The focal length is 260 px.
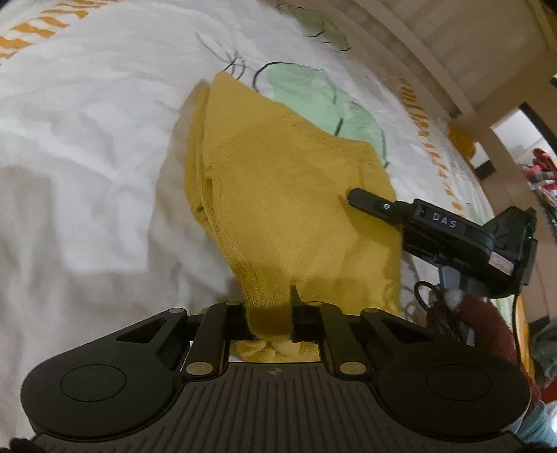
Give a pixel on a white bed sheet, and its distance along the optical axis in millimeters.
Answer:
(86, 139), 131 millimeters

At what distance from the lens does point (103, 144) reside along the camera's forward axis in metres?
0.138

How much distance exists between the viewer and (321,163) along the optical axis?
21.7 centimetres

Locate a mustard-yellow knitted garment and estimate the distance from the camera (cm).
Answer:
[285,195], 18.1 cm

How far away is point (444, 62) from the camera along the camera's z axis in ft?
2.640

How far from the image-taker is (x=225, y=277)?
0.143m

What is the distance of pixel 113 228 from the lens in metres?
0.121

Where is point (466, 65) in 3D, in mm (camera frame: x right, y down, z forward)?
(857, -741, 782)

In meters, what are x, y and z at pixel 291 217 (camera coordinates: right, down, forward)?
(0.008, -0.006, 0.173)

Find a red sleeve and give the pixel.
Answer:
(488, 324)

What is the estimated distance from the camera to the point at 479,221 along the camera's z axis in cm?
62.4

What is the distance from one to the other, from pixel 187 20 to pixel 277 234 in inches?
14.03

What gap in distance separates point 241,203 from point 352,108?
34.3 centimetres

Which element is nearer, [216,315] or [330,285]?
[216,315]

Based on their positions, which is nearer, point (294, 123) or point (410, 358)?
point (410, 358)

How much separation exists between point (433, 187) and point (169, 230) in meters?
0.497

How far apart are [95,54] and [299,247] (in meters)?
0.263

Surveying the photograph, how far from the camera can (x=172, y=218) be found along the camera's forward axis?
0.474 ft

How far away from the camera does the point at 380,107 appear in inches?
19.89

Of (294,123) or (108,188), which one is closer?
(108,188)
